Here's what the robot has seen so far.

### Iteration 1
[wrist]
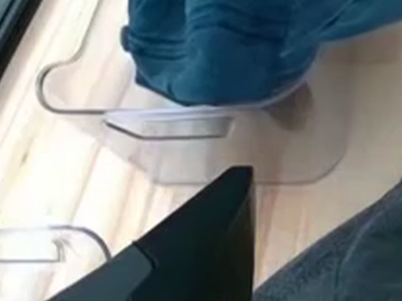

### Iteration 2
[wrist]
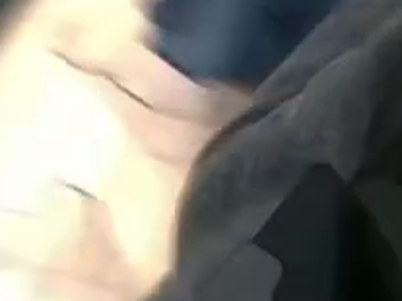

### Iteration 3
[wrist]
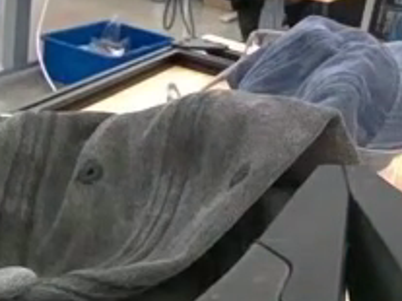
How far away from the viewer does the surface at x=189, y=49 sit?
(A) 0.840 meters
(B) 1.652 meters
(A)
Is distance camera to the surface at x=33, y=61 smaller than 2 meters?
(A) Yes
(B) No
(B)
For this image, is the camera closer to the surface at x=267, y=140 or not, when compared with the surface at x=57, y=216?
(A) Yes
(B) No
(A)
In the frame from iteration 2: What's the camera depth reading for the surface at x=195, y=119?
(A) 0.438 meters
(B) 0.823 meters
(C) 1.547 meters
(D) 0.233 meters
(A)
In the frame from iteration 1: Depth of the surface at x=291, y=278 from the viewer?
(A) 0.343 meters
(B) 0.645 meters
(A)
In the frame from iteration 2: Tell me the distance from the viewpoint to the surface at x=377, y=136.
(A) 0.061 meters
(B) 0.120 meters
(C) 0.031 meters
(B)
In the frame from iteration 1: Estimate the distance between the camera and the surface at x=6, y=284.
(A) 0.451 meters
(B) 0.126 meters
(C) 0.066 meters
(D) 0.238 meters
(A)
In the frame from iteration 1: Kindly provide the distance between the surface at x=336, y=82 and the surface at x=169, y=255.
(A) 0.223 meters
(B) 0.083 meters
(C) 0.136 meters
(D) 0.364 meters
(D)
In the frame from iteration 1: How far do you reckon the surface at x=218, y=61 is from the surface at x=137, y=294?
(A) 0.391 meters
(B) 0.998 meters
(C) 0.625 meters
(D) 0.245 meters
(D)
